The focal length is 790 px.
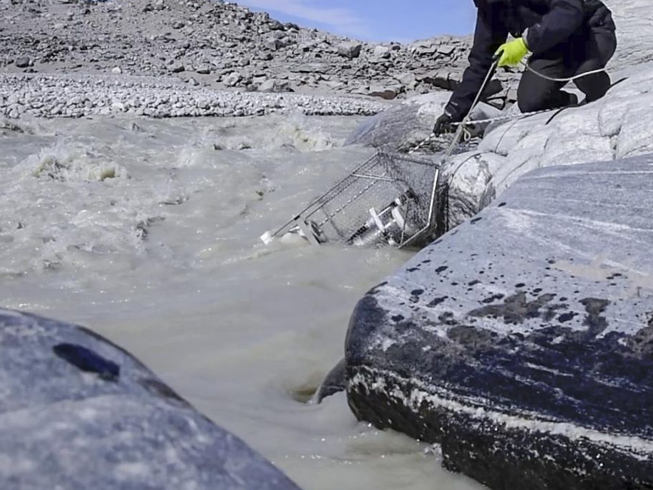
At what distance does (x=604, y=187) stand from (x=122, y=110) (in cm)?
796

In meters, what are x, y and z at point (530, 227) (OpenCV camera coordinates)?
(0.68, -0.06, 2.58)

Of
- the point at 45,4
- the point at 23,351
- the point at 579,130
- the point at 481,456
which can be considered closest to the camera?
the point at 23,351

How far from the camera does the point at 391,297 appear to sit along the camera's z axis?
233cm

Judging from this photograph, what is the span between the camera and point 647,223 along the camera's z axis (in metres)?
2.44

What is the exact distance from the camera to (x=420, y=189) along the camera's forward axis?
14.9 ft

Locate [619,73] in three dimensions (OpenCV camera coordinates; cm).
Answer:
(261, -153, 683)

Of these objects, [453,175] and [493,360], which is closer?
[493,360]

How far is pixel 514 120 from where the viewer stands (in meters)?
5.17

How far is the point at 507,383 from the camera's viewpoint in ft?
6.38

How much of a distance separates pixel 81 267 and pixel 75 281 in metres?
0.22

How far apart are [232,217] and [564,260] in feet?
10.7

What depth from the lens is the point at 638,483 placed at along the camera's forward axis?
171 cm

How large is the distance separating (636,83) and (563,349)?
118 inches

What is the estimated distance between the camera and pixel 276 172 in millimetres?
6338

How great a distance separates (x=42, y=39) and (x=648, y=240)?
19048 mm

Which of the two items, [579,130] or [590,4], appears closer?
[579,130]

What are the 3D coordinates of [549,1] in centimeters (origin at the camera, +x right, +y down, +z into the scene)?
(152, -166, 523)

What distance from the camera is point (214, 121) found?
31.7ft

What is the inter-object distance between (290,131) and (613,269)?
21.1 ft

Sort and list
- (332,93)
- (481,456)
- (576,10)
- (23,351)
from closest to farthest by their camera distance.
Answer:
(23,351) → (481,456) → (576,10) → (332,93)

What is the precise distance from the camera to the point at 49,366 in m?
1.16

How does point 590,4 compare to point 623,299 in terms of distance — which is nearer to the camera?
point 623,299
